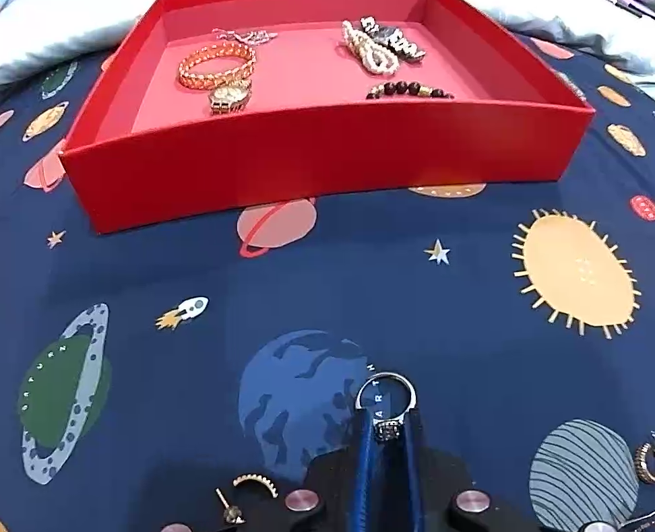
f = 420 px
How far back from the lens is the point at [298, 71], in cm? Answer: About 26.5 centimetres from the camera.
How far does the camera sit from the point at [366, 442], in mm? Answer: 101 millimetres or so.
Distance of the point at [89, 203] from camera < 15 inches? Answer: yes
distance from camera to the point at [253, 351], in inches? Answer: Its depth is about 5.6 inches.
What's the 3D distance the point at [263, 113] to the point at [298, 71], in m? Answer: approx 0.144 metres
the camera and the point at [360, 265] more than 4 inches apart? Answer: yes
